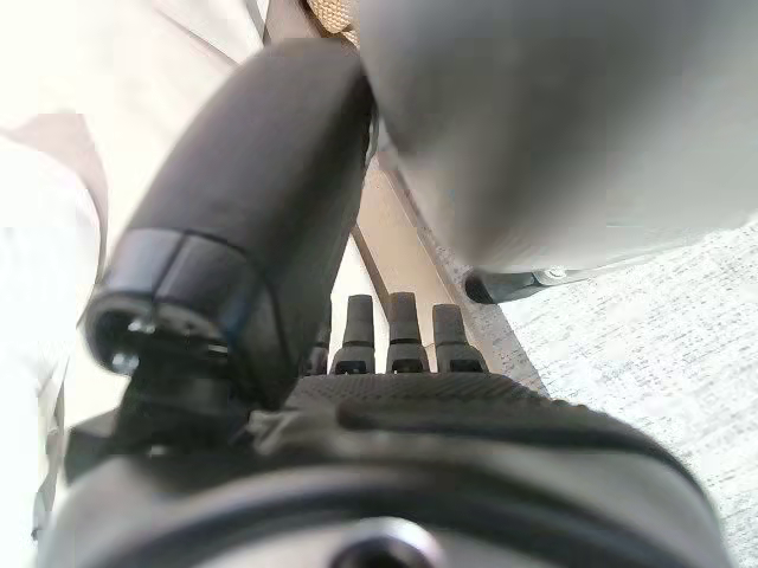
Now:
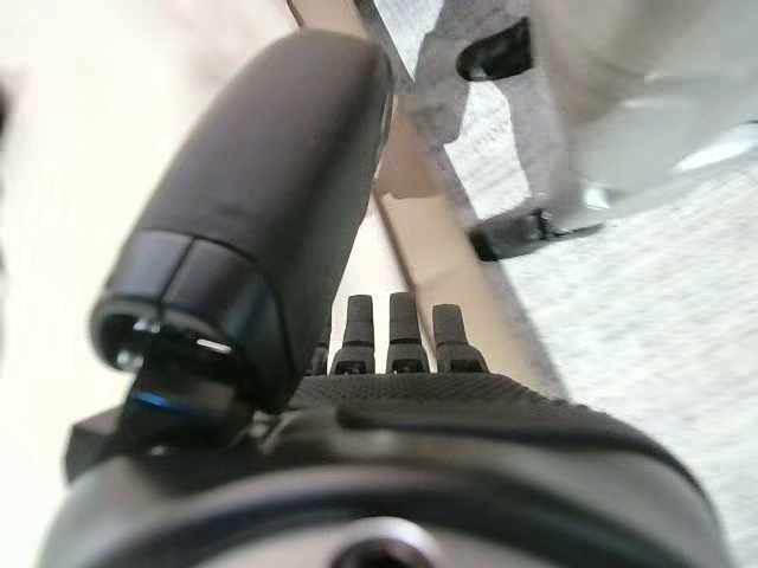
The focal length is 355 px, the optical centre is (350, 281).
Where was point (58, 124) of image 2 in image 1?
[90, 242]
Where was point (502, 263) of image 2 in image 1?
[498, 307]
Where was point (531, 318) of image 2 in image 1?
[528, 359]
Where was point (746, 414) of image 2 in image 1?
[743, 450]
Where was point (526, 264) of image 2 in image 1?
[521, 308]
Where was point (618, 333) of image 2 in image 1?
[615, 372]
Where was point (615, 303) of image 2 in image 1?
[610, 344]
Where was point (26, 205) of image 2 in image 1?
[66, 314]
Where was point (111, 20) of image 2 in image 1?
[131, 144]
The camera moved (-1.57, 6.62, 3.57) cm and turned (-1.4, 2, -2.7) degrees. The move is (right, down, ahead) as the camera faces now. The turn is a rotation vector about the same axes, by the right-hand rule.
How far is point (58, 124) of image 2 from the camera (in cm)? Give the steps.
Same point in image 1: (90, 242)
Lens distortion: small
Corrected for the turn = (90, 242) rotated by (1.4, -2, 2.7) degrees = (72, 219)
Shift in y = 219 - 124 = 95 px
Pixels from centre = 219 - 281 = -62 px
Depth = (focal length * move down - pixels from centre * move ahead) / shift = (355 * 6.62 - (-62) * 3.57) / 95 = (2350.1 - (-221.34)) / 95 = 2571.44 / 95 = 27.1 cm
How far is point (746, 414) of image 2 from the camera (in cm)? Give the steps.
Same point in image 1: (743, 450)
Lens distortion: small
Corrected for the turn = (743, 450) rotated by (1.4, -2, 2.7) degrees = (705, 451)
Shift in x = 705 - 746 = -41 px
Pixels from centre = 705 - 350 = 355 px
Depth = (focal length * move right - pixels from centre * move ahead) / shift = (355 * (-1.57) - 355 * 3.57) / (-41) = (-557.35 - 1267.35) / (-41) = -1824.7 / (-41) = 44.5 cm
